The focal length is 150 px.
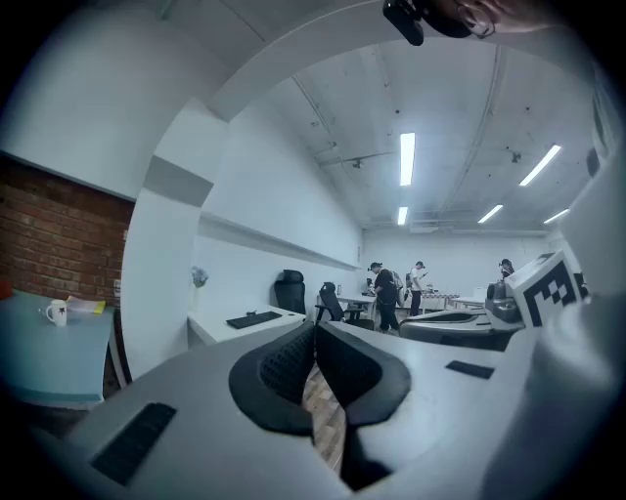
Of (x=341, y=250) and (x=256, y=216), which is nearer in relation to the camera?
(x=256, y=216)

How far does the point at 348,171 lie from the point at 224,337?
2.972 meters

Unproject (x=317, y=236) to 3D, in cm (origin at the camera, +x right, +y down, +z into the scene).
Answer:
(4.8, -19.1, 234.9)

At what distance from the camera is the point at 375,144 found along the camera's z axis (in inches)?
77.44

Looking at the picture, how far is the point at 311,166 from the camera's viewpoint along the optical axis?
223.6 centimetres

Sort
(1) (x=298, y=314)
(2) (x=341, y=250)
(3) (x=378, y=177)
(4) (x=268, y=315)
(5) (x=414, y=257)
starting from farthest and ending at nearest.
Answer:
(5) (x=414, y=257), (2) (x=341, y=250), (3) (x=378, y=177), (1) (x=298, y=314), (4) (x=268, y=315)

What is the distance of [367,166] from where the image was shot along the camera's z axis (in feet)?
8.260

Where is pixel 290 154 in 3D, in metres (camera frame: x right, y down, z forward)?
(-0.309, -1.244, 1.744)

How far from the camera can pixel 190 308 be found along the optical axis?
2.689 ft

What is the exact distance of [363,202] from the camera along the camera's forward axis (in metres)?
3.792

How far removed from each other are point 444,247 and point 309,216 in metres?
5.066

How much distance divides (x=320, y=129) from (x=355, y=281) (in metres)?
4.541

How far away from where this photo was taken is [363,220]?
187.62 inches

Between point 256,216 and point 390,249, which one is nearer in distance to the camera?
point 256,216

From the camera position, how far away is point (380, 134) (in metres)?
1.767

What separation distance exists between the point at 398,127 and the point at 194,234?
8.868 ft

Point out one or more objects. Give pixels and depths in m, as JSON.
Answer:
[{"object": "keyboard", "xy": [253, 319], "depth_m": 0.895}]

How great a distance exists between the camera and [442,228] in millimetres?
4108
